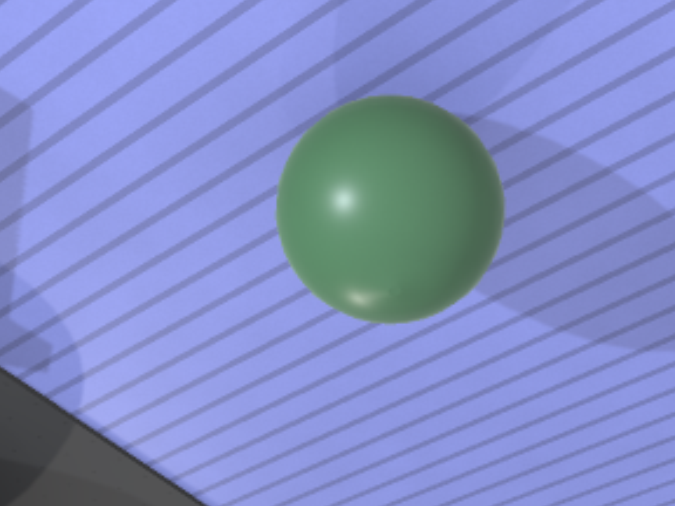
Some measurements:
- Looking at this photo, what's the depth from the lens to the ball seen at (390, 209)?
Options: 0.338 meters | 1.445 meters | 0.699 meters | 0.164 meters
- 0.164 meters
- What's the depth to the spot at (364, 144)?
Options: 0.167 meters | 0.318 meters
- 0.167 meters
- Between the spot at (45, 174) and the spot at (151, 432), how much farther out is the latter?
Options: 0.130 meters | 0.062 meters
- 0.062 meters
